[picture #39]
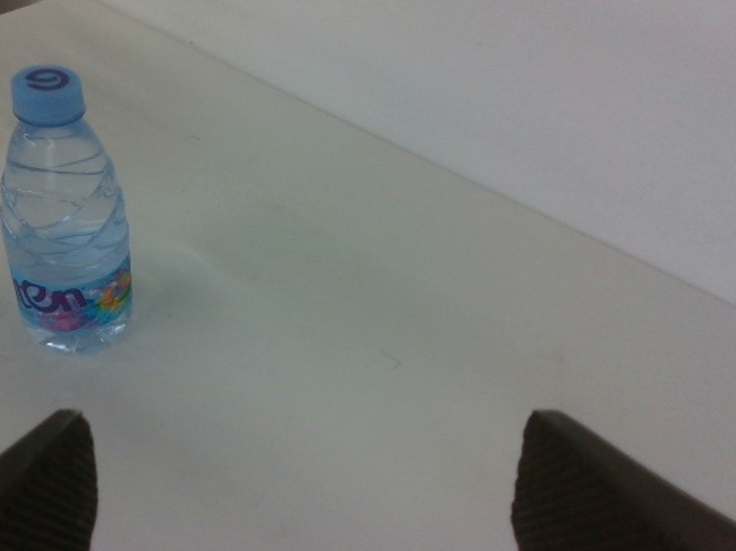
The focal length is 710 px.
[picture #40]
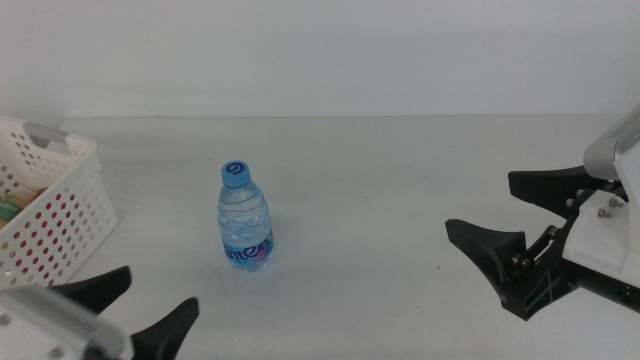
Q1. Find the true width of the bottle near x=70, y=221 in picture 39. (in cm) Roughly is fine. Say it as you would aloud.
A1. Six centimetres

